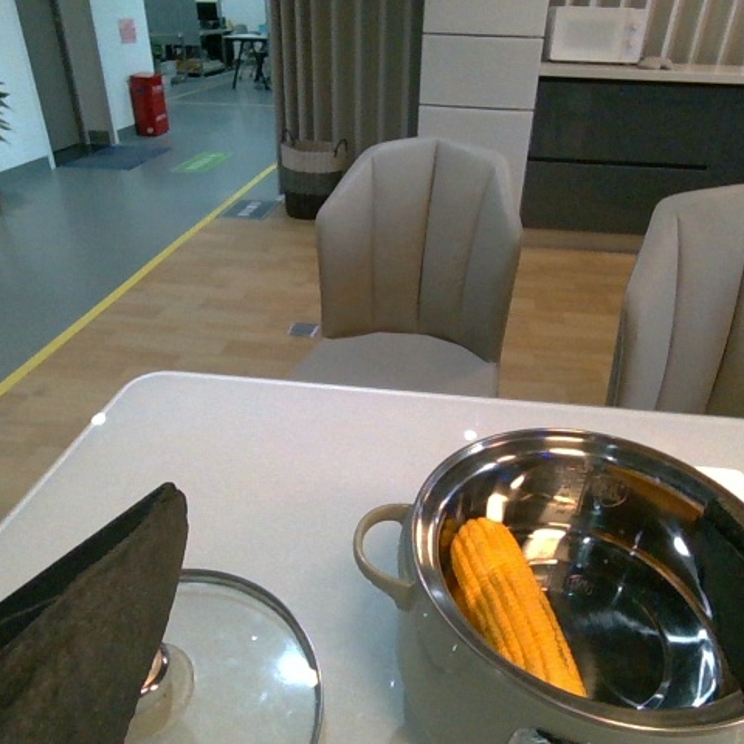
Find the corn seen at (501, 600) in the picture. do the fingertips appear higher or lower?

Higher

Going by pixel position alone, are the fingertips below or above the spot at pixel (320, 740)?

Above

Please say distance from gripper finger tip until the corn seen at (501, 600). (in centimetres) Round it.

About 31 centimetres

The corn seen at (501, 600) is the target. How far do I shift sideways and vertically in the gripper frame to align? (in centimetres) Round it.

Right: 7 centimetres, down: 24 centimetres

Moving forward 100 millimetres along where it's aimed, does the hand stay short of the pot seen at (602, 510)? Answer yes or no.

Yes

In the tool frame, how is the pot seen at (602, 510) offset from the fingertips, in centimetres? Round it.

Right: 16 centimetres, down: 25 centimetres, forward: 28 centimetres

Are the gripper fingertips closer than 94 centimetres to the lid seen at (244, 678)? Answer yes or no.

Yes

